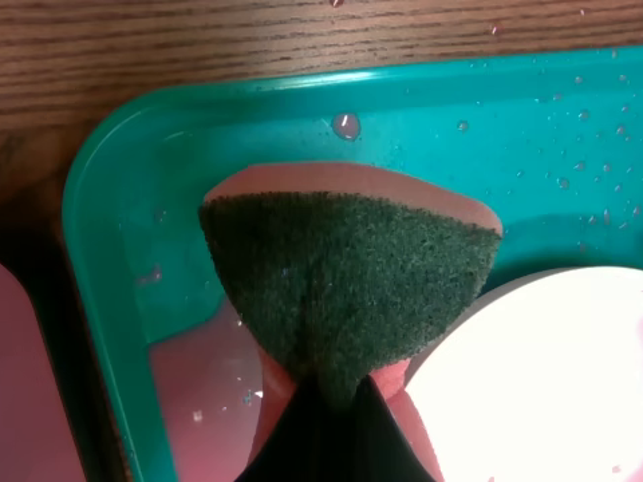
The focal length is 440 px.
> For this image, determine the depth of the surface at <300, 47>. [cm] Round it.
16 centimetres.
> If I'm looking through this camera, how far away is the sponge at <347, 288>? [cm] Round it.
8 centimetres.
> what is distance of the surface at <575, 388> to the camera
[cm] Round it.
23 centimetres.
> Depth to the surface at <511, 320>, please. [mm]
207 millimetres.
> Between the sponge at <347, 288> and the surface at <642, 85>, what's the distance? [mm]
189 millimetres.
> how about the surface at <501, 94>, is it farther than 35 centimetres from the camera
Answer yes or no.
No.
